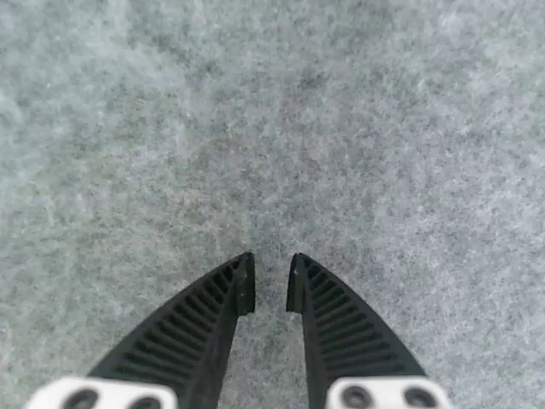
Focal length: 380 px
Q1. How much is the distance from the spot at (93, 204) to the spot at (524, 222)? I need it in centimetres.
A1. around 16 cm

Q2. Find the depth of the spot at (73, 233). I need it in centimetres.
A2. around 13 cm

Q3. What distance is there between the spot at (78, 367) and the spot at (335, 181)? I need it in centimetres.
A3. around 11 cm

